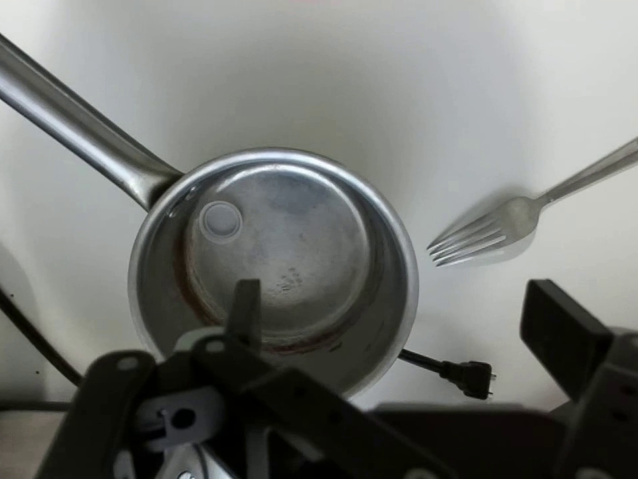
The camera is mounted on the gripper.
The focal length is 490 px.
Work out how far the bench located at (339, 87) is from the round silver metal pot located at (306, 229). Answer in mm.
96
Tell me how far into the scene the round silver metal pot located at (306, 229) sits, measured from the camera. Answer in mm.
336
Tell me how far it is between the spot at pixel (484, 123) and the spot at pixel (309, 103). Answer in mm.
116
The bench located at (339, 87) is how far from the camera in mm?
315
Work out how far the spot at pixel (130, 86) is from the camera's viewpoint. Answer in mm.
310
